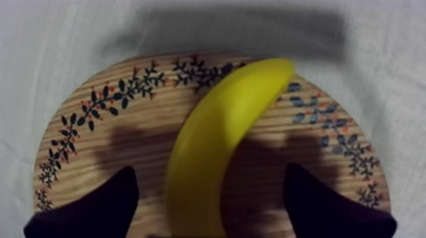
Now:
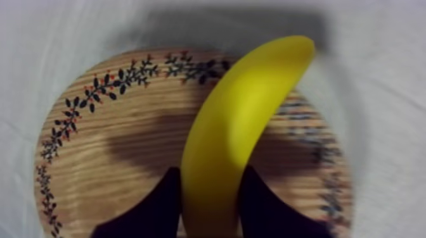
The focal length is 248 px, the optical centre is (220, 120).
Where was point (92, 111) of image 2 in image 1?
[92, 129]
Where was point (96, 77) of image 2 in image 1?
[93, 90]
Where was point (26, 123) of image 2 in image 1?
[22, 144]
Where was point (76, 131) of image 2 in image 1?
[75, 152]
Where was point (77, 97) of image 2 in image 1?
[74, 114]
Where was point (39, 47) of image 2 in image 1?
[30, 59]
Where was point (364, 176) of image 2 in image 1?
[397, 183]
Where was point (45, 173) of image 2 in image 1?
[45, 198]
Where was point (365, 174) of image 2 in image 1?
[398, 181]
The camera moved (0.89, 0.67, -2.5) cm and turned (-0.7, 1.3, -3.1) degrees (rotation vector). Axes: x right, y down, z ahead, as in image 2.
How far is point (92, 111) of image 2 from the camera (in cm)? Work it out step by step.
In image 1: (92, 129)
Lens distortion: too large to triangulate
Depth by eye ≈ 18.2 cm
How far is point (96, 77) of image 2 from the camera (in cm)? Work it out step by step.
In image 1: (93, 90)
Lens distortion: too large to triangulate
Depth by eye ≈ 17.6 cm
